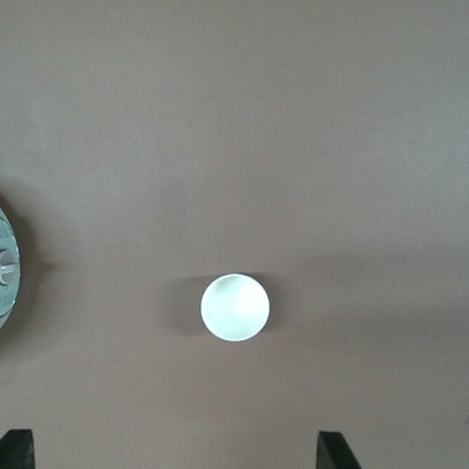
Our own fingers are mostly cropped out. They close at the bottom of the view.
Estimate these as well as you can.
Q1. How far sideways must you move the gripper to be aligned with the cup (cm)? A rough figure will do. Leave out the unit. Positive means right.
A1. 5

